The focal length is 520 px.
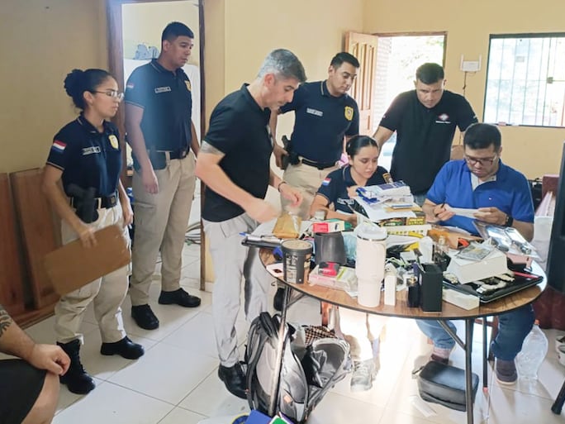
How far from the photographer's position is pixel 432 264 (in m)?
1.64

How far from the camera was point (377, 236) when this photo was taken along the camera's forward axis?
161 cm

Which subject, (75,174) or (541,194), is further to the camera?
(541,194)

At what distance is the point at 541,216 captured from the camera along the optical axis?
3342mm

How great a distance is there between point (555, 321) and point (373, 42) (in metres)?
4.04

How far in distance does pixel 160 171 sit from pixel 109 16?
115 cm

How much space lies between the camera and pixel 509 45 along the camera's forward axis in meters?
5.66

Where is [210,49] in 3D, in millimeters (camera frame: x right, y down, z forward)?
(-443, -998, 3186)

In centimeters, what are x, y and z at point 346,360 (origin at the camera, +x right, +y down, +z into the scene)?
(25, 59, 205)

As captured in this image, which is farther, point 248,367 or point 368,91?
point 368,91

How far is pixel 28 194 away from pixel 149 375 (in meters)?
1.28

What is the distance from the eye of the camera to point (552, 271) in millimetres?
2164

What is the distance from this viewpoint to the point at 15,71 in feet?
9.56

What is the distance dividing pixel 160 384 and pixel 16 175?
1.44 m

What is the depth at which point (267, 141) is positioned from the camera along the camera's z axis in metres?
2.25

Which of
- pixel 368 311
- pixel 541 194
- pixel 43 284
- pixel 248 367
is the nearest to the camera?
pixel 368 311

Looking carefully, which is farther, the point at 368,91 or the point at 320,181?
the point at 368,91

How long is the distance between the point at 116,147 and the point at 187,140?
635mm

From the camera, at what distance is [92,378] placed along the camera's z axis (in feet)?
8.02

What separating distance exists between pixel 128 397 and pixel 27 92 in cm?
183

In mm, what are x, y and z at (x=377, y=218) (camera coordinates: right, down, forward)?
(362, 25, 1976)

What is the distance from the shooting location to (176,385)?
244 cm

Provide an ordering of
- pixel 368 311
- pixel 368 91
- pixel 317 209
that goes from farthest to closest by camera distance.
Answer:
1. pixel 368 91
2. pixel 317 209
3. pixel 368 311
